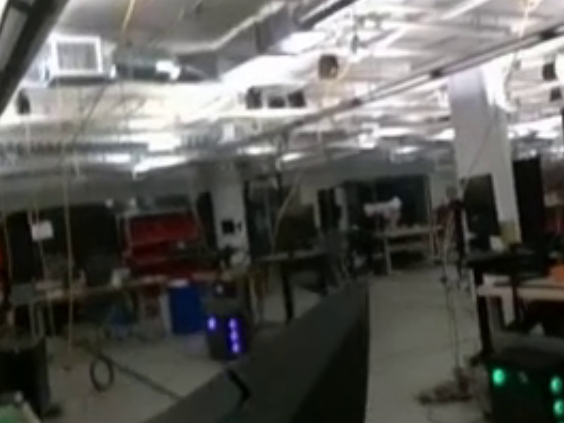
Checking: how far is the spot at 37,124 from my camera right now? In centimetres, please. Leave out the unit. 566.1
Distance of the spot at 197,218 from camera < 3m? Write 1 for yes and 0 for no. 0
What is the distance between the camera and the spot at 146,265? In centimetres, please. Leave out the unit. 583.7
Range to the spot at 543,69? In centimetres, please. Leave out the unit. 502.8
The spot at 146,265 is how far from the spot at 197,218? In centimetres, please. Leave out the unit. 53.6
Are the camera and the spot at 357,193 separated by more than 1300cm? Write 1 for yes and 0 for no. 0
